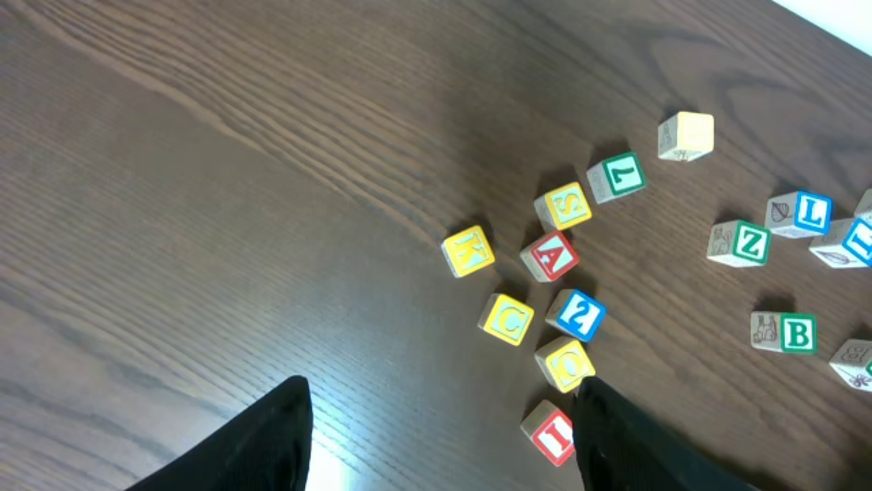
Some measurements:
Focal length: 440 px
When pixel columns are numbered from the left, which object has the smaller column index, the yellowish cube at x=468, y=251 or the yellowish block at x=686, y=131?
the yellowish cube
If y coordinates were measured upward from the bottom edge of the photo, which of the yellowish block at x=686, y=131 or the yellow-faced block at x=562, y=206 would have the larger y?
the yellowish block
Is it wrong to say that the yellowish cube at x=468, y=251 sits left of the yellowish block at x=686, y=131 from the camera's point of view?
no
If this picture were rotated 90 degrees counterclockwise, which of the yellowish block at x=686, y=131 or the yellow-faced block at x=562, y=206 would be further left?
the yellowish block
